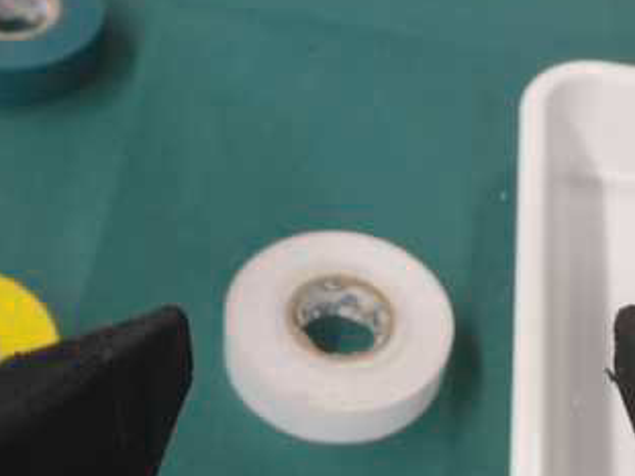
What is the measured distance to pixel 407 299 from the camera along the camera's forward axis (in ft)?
1.47

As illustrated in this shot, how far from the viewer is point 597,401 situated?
444 mm

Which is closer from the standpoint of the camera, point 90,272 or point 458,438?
point 458,438

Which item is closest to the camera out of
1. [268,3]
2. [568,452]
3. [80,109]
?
[568,452]

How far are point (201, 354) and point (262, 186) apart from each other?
0.268ft

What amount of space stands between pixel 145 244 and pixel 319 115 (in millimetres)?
96

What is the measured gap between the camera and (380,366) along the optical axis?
0.43 meters

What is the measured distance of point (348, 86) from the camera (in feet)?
1.78

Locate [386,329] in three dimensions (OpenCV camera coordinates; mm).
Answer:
(23, 31, 443)

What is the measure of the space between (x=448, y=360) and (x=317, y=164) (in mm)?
113

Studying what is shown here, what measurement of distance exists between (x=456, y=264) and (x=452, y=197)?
1.36 inches

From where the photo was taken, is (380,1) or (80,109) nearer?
(80,109)

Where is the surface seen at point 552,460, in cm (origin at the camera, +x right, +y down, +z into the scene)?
(7.1, 6.8, 39.7)

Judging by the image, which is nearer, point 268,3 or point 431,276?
point 431,276

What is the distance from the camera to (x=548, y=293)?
1.416 ft

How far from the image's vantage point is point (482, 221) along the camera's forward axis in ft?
1.64

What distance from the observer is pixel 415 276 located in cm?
45.3

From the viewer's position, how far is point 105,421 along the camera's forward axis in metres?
0.13

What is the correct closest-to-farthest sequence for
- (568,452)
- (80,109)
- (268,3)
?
(568,452) → (80,109) → (268,3)

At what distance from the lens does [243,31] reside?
1.837ft

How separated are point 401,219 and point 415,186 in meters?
0.02

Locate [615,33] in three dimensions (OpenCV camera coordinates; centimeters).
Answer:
(13.2, -9.1, 58.3)

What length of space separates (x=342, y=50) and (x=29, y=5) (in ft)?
0.41
